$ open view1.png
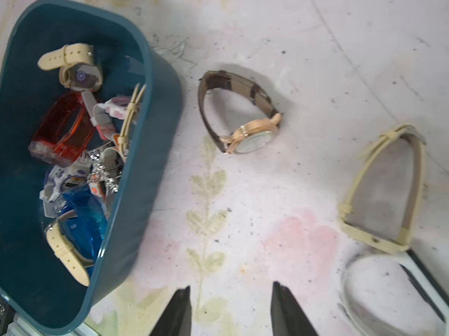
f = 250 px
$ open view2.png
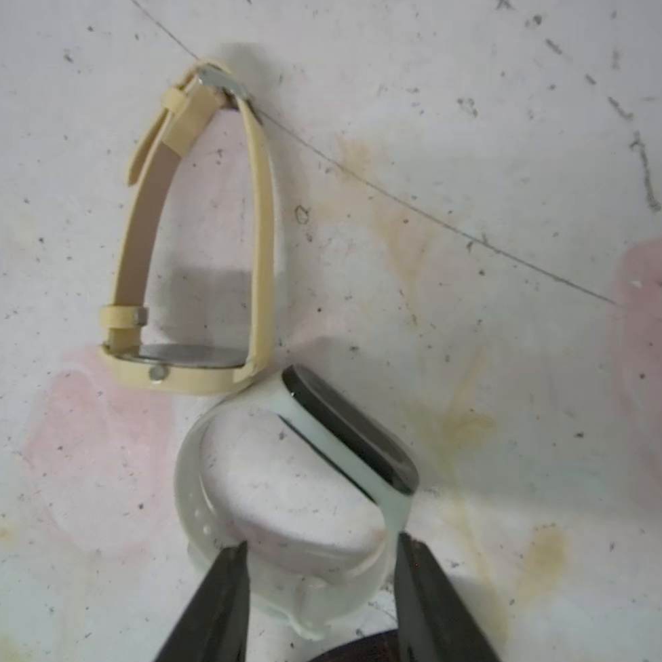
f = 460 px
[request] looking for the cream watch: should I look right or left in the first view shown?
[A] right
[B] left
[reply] A
